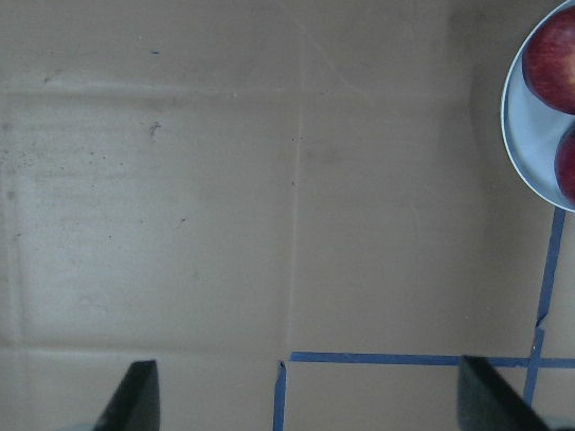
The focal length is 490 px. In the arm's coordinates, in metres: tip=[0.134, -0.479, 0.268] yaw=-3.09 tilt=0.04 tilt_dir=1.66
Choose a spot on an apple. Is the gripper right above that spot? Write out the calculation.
Apple: pixel (564, 54)
Going straight down, the gripper lands at: (282, 211)
Gap right in the image ~ 0.193 m
Gap up in the image ~ 0.120 m
Image right, in the arm's axes = (cos(yaw), sin(yaw)) = (cos(-3.09), sin(-3.09)) = (-0.999, -0.052)
Image up, in the arm's axes = (-sin(yaw), cos(yaw)) = (0.052, -0.999)
Move = gap right * image right + gap up * image up = 0.193 * (-0.999, -0.052) + 0.120 * (0.052, -0.999) = (-0.187, -0.130) m
New position = tip + move = (0.134, -0.479) + (-0.187, -0.130) = (-0.053, -0.609) m
Length of the move = sqrt((-0.187)**2 + (-0.130)**2) = 0.228 m
Lined up (within 0.02 m)? 0.228 >= 0.02, so no
